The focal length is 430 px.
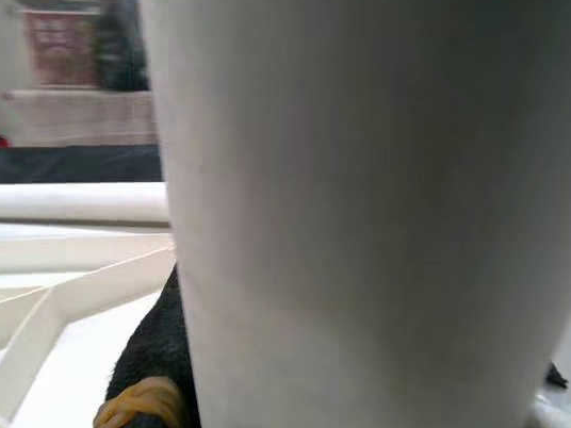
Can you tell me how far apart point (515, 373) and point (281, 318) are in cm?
3.6

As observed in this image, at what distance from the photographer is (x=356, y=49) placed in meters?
0.044

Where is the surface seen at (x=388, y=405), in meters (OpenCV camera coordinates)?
(0.015, 0.028, 0.063)

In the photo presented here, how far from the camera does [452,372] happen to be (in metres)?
0.061

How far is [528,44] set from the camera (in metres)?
0.044

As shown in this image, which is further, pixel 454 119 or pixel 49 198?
pixel 49 198

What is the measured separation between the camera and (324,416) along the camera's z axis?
0.212 feet

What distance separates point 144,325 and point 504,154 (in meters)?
0.058

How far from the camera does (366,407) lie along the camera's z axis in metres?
0.063

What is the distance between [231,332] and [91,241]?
0.345m

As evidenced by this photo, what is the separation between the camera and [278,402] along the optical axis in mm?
65

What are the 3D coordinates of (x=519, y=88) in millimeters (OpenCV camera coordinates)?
(24, -13, 45)

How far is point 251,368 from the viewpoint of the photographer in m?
0.063

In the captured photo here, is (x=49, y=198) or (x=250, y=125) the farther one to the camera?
(x=49, y=198)

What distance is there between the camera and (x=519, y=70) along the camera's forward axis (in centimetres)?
4.5

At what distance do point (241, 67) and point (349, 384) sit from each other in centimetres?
4.5

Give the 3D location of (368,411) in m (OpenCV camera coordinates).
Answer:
(0.012, 0.029, 0.064)

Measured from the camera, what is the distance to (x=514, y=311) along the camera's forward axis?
5.8 cm

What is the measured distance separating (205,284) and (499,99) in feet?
0.141
